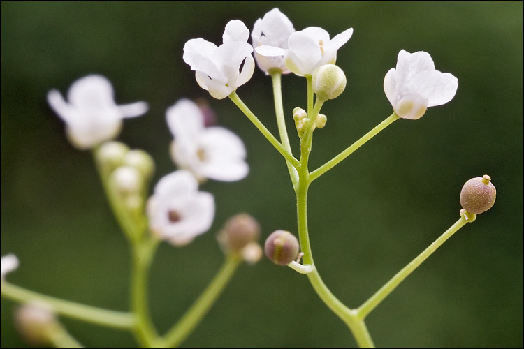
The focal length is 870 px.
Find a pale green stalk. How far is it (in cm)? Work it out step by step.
Pixel: (281, 121)
Endpoints: (273, 72), (293, 185)
Size in pixels = √((293 − 273)² + (185 − 72)²) = 115 px
Real size ≈ 1.0 cm
Depth = focal length × real size / size in pixels = 870 × 1.0 / 115 = 7.6 cm
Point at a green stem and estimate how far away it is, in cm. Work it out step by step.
Pixel: (306, 244)
Endpoints: (306, 77), (360, 347)
Size in pixels = √((360 − 306)² + (347 − 77)²) = 275 px
Real size ≈ 2.5 cm
Depth = focal length × real size / size in pixels = 870 × 2.5 / 275 = 7.9 cm
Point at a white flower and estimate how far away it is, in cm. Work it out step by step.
Pixel: (92, 111)
Endpoints: (49, 105), (146, 111)
Size in pixels = √((146 − 49)² + (111 − 105)²) = 97 px
Real size ≈ 1.2 cm
Depth = focal length × real size / size in pixels = 870 × 1.2 / 97 = 10.8 cm
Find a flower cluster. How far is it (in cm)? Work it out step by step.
Pixel: (205, 145)
Endpoints: (167, 110), (241, 179)
Size in pixels = √((241 − 167)² + (179 − 110)²) = 101 px
Real size ≈ 1.2 cm
Depth = focal length × real size / size in pixels = 870 × 1.2 / 101 = 10.3 cm
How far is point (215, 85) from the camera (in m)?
0.076
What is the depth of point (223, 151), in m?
0.109
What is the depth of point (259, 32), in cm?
8.1
